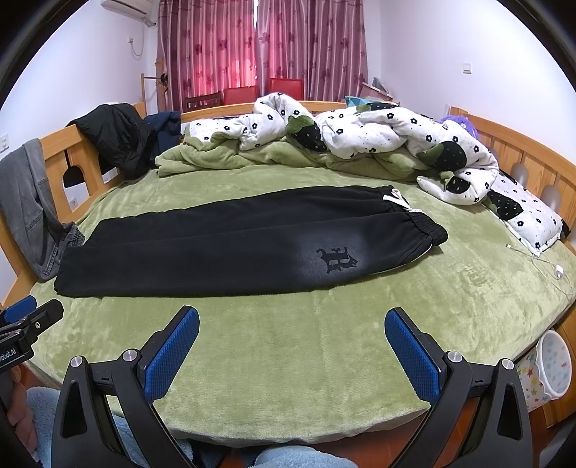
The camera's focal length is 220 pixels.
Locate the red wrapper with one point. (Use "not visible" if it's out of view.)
not visible

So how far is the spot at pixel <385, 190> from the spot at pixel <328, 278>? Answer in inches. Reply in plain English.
About 13.6 inches.

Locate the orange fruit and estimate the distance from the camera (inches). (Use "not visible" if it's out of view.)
not visible

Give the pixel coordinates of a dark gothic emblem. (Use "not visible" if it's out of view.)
<336, 260>

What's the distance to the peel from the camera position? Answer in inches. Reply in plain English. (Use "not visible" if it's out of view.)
not visible

